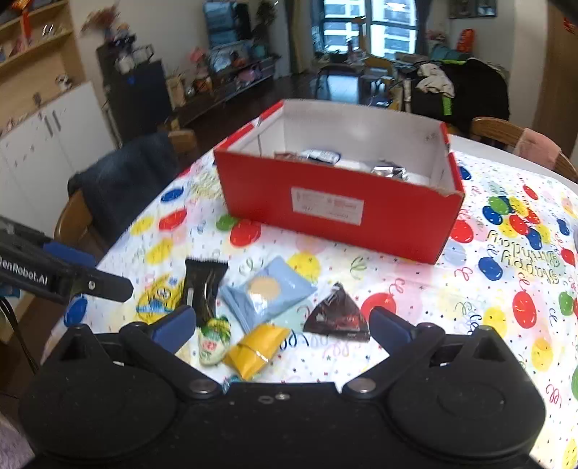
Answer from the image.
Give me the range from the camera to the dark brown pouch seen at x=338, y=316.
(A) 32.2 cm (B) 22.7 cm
B
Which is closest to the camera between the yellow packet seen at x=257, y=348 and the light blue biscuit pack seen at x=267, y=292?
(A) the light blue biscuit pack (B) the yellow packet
B
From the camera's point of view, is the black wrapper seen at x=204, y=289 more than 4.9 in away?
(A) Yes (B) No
A
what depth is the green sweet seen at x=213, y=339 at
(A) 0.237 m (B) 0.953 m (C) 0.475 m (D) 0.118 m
A
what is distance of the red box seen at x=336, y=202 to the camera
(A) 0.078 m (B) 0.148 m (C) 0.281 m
C
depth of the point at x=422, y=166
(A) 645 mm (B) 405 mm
B
